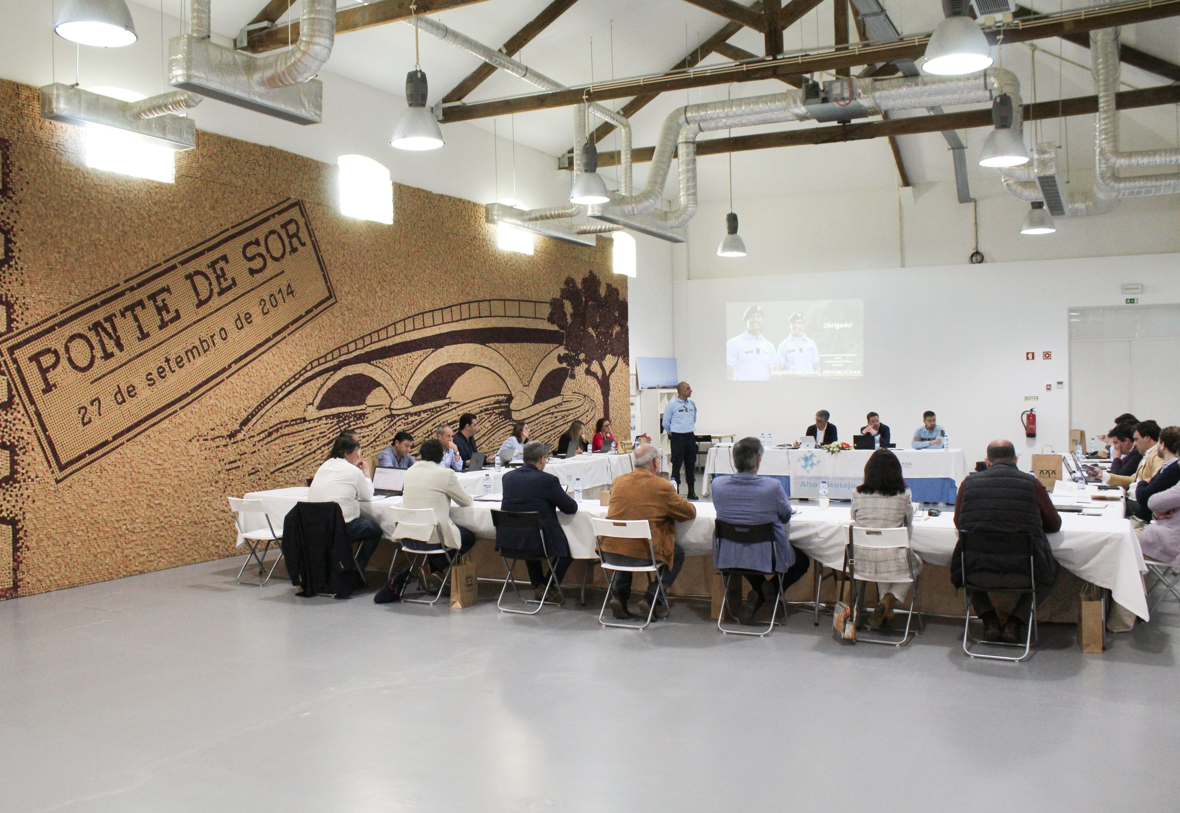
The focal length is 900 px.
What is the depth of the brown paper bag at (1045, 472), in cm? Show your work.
Edge pixels: (1048, 453), (1048, 491)
Physical size ≈ 31.7 cm
Apparent size = 491 - 453 = 38 px
Depth = focal length × physical size / apparent size = 900 × 31.7 / 38 = 750.8 cm
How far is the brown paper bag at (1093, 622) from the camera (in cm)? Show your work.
Edge pixels: (1096, 585), (1088, 653)
Physical size ≈ 34.0 cm
Apparent size = √((1096 - 1088)² + (653 - 585)²) = 68 px
Depth = focal length × physical size / apparent size = 900 × 34.0 / 68 = 450.0 cm
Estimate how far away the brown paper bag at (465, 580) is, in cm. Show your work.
Edge pixels: (464, 559), (464, 608)
Physical size ≈ 30.8 cm
Apparent size = 608 - 559 = 49 px
Depth = focal length × physical size / apparent size = 900 × 30.8 / 49 = 565.7 cm
